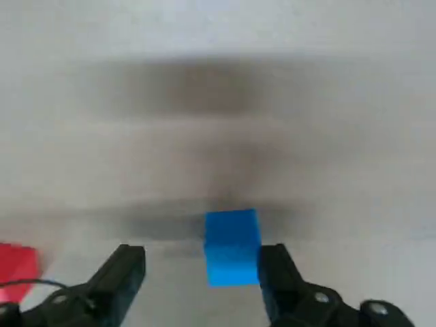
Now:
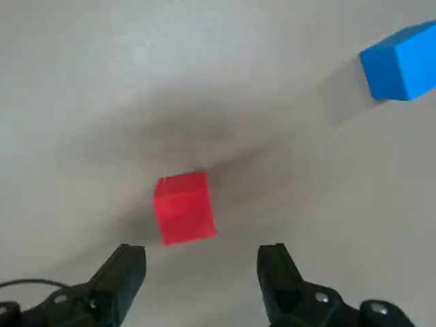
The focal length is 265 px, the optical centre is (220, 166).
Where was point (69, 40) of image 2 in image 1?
out of view
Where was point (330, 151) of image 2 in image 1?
[158, 274]
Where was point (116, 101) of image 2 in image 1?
out of view
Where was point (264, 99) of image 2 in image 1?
[103, 216]
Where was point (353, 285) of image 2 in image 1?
out of view
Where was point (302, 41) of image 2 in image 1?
[152, 185]
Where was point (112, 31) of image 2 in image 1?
out of view
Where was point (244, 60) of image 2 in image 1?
[90, 179]
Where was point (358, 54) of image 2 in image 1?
[204, 213]
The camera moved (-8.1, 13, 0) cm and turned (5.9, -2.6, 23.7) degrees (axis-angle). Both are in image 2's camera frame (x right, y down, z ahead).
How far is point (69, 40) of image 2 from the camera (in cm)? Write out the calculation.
Match in image 1: out of view, so can't triangulate
Estimated depth ≈ 16.3 cm
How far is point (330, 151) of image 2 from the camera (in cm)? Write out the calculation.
Match in image 1: (158, 274)
Lens distortion: small
Corrected for the turn = (158, 274) rotated by (-5.9, 2.6, -23.7) degrees = (224, 320)
Disparity in y = 320 − 151 = 169 px
Pixels from centre = 320 − 166 = 154 px
Depth = (focal length × move down − pixels from centre × move ahead) / disparity = (265 × 13 − 154 × 0) / 169 = (3445 − 0) / 169 = 3445 / 169 = 20.4 cm
